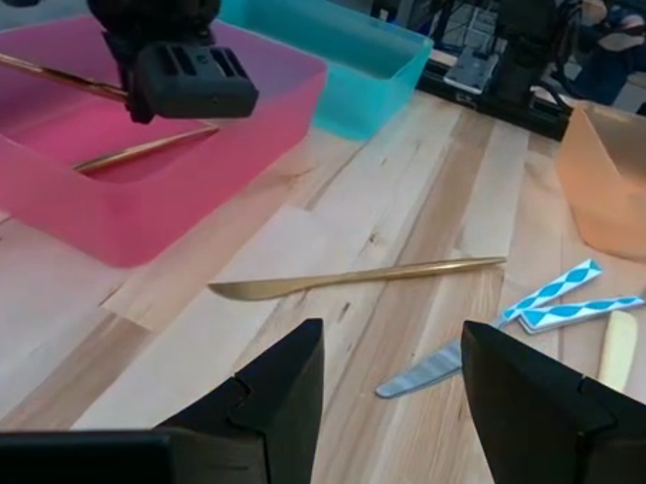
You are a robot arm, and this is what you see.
Would a sideways shift to the camera's left take the gripper away from or toward the slim metal utensil @ (253, 290)?

Toward

Suppose the robot wants the thin gold stick @ (111, 158) to leave its view as fast as possible. Should it rotate the camera left or right?

Right

If the gripper shifted slightly right, as seen from its camera, would its distance to the slim metal utensil @ (253, 290) become smaller or larger?

Larger

Suppose the image is cut down the middle and the two halves trade places. Would the thin gold stick @ (111, 158) then sit in the left-hand half?

No

